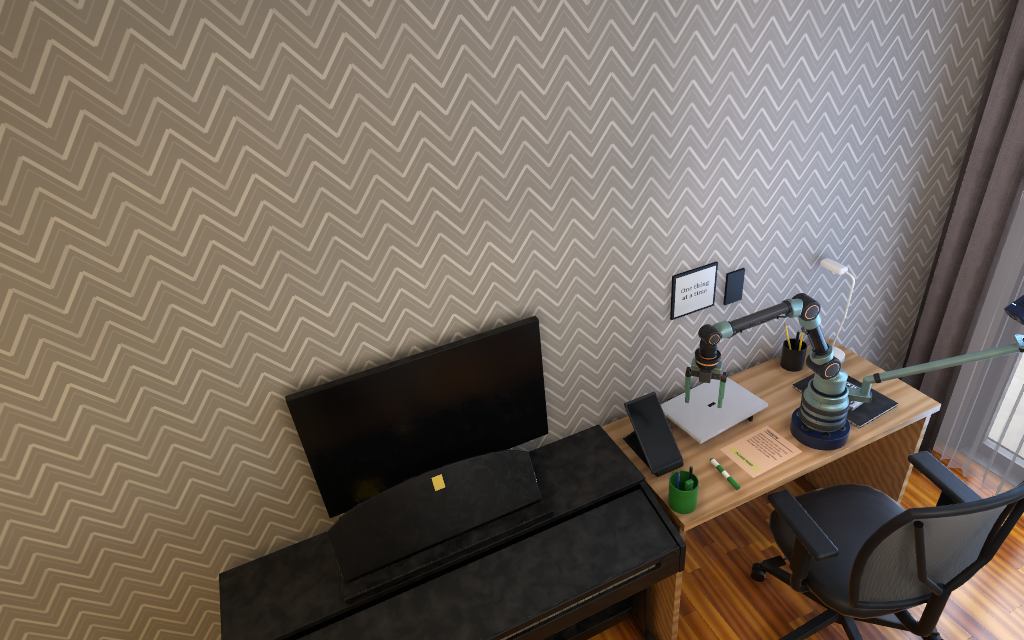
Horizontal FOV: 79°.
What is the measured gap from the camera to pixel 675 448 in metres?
2.006

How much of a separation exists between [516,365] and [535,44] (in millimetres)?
883

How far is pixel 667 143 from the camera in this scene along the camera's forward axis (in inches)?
69.65

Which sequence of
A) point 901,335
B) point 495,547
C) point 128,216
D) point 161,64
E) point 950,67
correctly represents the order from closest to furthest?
1. point 161,64
2. point 128,216
3. point 495,547
4. point 950,67
5. point 901,335

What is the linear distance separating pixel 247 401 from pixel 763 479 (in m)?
1.523

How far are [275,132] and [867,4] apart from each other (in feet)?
5.647

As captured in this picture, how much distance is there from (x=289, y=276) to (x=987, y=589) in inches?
106.60

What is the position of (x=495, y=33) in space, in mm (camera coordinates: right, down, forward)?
(-38, -662, 1432)

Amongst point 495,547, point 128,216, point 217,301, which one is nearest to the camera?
point 128,216

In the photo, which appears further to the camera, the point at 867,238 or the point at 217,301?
the point at 867,238

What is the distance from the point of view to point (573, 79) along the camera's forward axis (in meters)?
1.562

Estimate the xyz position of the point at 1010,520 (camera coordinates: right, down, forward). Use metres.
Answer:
(1.285, 0.517, 1.598)

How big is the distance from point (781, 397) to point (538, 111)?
1.376m

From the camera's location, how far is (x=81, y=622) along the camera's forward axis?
1.705 m

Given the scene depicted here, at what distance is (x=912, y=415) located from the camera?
6.849 feet

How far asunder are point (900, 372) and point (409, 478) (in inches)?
59.92

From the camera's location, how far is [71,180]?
4.026 ft

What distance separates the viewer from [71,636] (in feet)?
5.619

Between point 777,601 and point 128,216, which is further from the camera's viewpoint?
point 777,601

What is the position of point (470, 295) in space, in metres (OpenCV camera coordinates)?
(-0.116, -0.069, 1.733)

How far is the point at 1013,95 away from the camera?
6.947 feet

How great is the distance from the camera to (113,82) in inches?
46.55

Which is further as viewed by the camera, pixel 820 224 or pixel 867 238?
pixel 867 238
